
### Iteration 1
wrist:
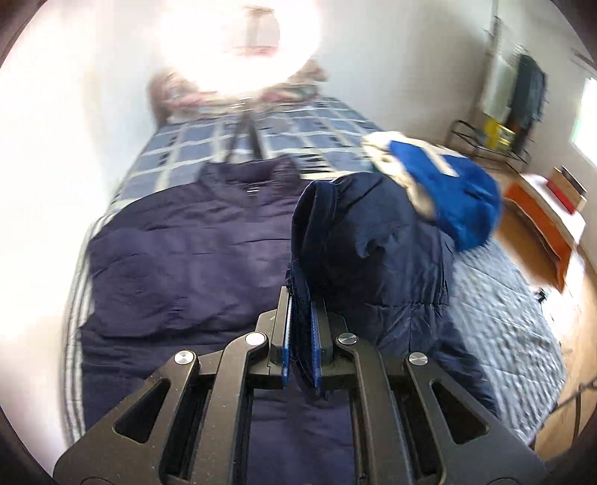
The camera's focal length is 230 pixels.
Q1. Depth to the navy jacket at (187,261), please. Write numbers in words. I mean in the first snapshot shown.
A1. thirty centimetres


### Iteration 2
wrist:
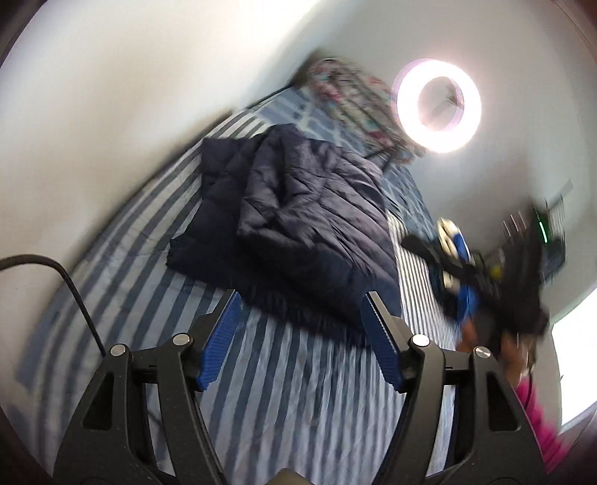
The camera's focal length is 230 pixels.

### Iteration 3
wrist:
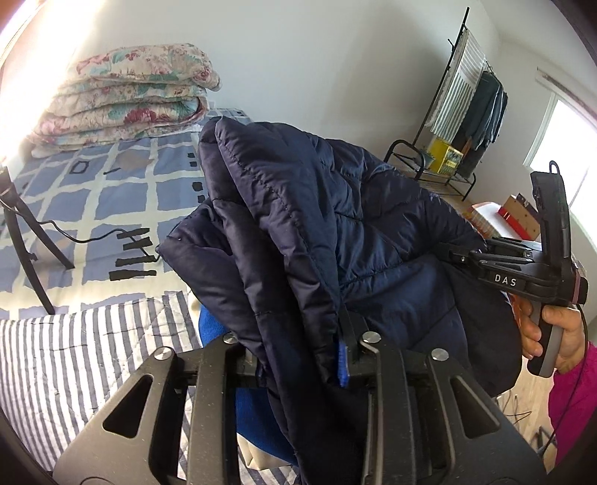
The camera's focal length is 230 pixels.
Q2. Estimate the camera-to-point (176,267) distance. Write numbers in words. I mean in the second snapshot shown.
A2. twenty centimetres

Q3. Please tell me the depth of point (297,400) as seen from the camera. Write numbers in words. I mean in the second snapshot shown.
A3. nineteen centimetres


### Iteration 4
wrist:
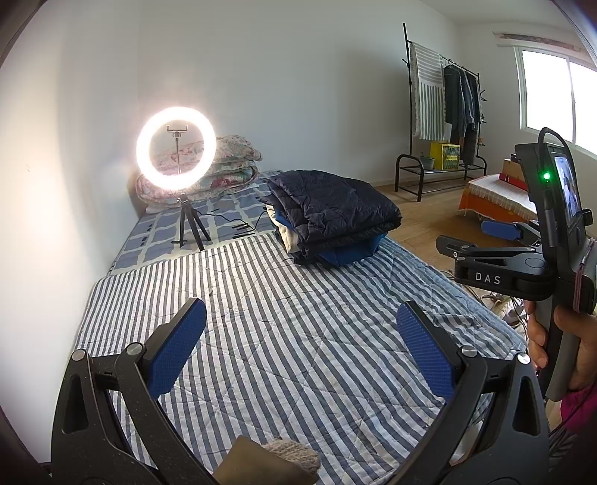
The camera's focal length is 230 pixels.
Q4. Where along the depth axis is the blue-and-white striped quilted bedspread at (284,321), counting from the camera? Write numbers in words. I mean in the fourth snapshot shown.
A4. forty-six centimetres

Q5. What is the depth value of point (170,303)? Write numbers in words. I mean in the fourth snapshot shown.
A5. fifty-two centimetres

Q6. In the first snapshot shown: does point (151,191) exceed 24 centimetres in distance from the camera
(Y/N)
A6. Y

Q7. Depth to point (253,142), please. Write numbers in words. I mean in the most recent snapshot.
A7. one hundred sixty-three centimetres

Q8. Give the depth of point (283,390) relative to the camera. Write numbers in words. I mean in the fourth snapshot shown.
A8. thirty-two centimetres

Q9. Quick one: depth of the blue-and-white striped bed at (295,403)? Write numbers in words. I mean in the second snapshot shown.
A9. nineteen centimetres

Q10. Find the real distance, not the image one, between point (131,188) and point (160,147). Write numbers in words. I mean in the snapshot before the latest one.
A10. twenty-three centimetres

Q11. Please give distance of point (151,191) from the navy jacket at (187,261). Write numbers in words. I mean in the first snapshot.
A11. thirty centimetres

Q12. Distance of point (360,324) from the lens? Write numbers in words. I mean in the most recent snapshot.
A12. forty-four centimetres

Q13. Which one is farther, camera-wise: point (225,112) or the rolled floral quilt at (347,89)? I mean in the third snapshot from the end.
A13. the rolled floral quilt at (347,89)

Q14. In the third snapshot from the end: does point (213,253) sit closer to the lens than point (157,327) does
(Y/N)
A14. N

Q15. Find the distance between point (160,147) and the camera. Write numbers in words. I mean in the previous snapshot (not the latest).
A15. fifty-eight centimetres

